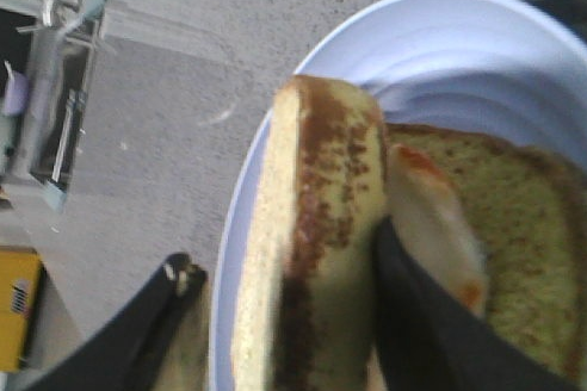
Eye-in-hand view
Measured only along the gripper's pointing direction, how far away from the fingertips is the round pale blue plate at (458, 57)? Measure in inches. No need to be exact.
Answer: 4 inches
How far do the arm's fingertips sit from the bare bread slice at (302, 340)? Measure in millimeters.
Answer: 14 millimeters
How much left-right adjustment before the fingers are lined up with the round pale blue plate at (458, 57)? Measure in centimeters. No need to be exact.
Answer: Right: 6 centimeters
